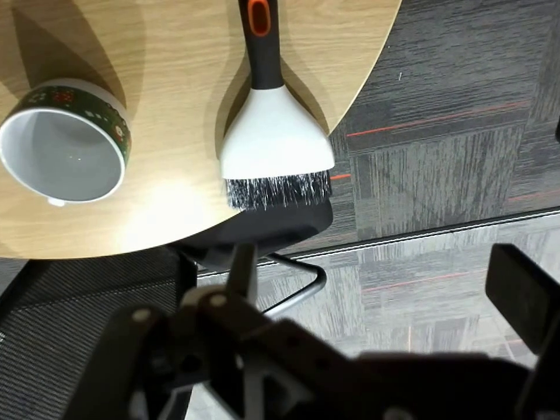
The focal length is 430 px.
Would you say the point at <196, 147> sits under 1 metre away from the camera? -> Yes
Based on this photo, what's the distance between the point at <156, 282> and the point at <549, 221>? -> 1.74 metres
Checking: how far is the point at <434, 113> from my camera right now? -> 1.43 metres
Estimate how far from the lens the point at <314, 317> is. -> 2.35 metres
How far back from the lens is the point at <549, 221>? -> 1.86 metres
Next: depth of the point at <483, 102> minus depth of the point at <156, 282>. -> 0.49 metres
what depth is the point at <520, 27> at -> 1.24 metres
